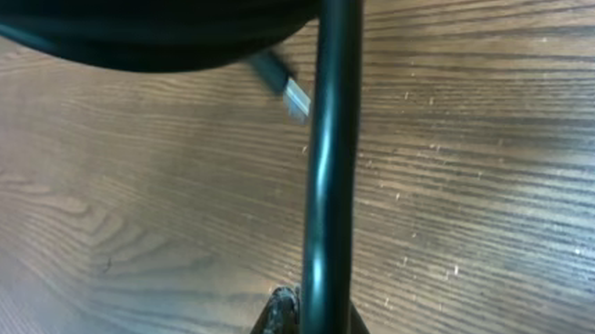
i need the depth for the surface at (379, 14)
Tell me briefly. 8.5 inches, roughly.
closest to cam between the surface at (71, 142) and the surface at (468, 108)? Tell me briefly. The surface at (468, 108), I think.
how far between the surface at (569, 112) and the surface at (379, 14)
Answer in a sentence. I get 4.0 inches.
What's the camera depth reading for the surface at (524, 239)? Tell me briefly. 6.1 inches or so.
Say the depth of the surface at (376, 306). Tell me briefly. Around 7.5 inches.
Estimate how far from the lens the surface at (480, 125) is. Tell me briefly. Roughly 6.8 inches.
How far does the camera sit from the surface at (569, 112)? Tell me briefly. Roughly 5.9 inches.
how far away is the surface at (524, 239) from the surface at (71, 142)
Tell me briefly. approx 16.7 inches
